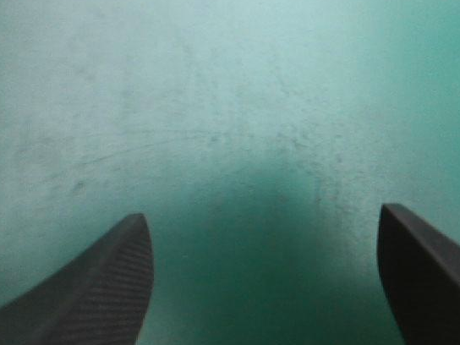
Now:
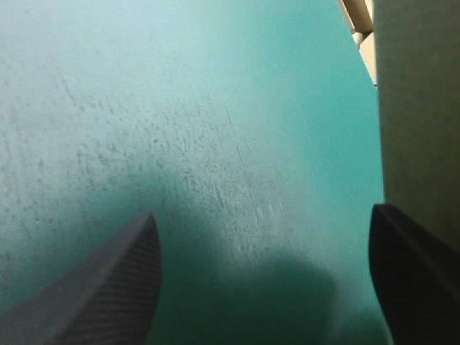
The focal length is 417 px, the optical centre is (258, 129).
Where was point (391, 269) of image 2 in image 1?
on the gripper
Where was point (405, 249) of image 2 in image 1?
on the gripper
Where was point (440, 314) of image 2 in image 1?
on the gripper
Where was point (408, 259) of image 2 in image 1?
on the gripper
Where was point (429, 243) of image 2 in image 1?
on the gripper
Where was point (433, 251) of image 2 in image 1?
on the gripper
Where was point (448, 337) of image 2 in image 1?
on the gripper
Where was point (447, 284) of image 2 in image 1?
on the gripper
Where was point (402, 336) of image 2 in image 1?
on the gripper
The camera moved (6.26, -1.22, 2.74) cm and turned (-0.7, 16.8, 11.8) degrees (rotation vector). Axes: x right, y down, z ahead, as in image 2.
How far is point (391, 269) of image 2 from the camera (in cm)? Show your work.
Same point in image 1: it moves with the camera, so can't triangulate
Depth by eye ≈ 10.3 cm
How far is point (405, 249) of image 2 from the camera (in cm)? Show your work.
Same point in image 1: it moves with the camera, so can't triangulate
Depth by eye ≈ 9.4 cm
